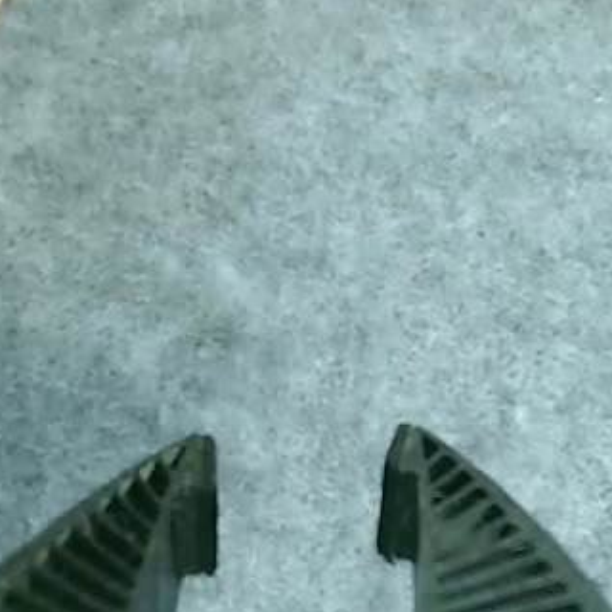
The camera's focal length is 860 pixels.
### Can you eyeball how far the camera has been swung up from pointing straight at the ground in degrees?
23

